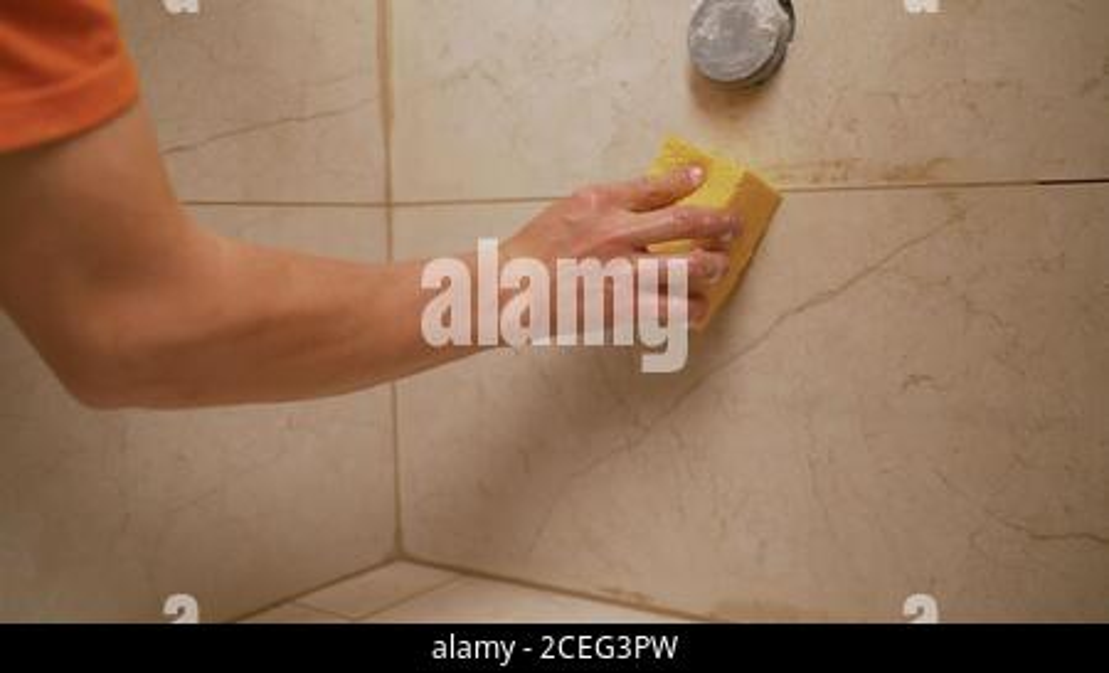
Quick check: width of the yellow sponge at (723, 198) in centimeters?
8.3 centimetres.

